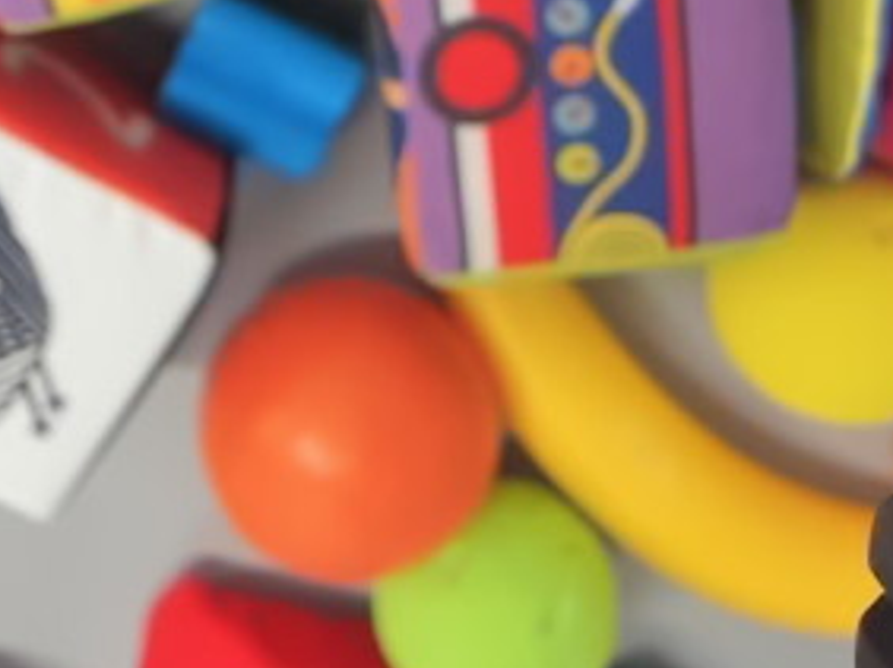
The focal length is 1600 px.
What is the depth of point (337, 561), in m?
0.373
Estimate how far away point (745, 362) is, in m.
0.381
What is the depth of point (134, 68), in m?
0.399
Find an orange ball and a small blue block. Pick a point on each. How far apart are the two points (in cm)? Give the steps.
Orange ball: at (349, 425), depth: about 36.1 cm
Small blue block: at (261, 83), depth: about 36.9 cm
Offset across the image: about 8.0 cm
Depth offset = 36.9 - 36.1 = 0.8 cm
Distance = sqrt(offset across the image^2 + depth offset^2) = sqrt(8.0^2 + 0.8^2) = 8.0 cm
